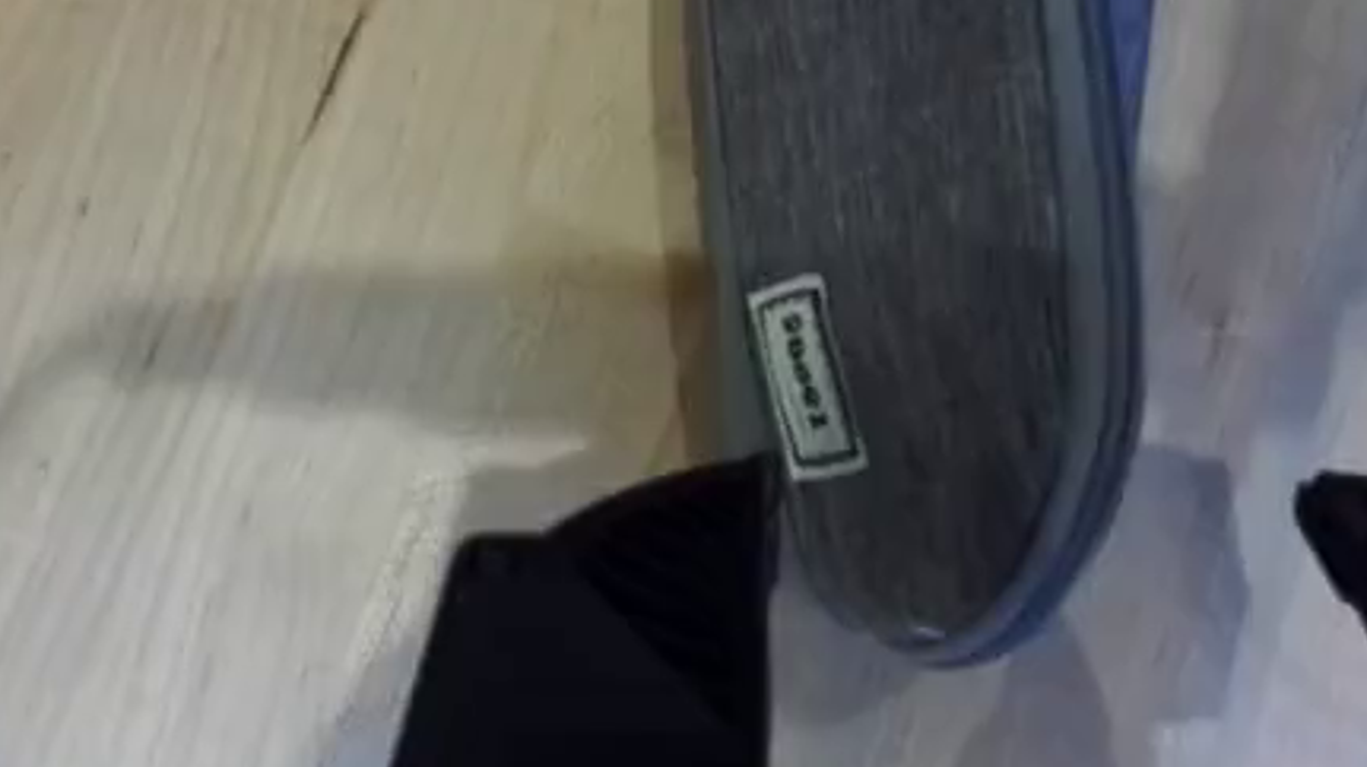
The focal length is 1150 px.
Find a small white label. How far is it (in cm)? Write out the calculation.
Pixel: (788, 305)
Edges: (781, 282), (830, 475)
Apparent size = √((830 − 781)² + (475 − 282)²) = 199 px
Physical size ≈ 3.8 cm
Distance from the camera = focal length × physical size / apparent size = 1150 × 3.8 / 199 = 22.0 cm
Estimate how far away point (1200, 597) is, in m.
0.278
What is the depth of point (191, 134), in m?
0.236
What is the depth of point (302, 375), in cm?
23.8
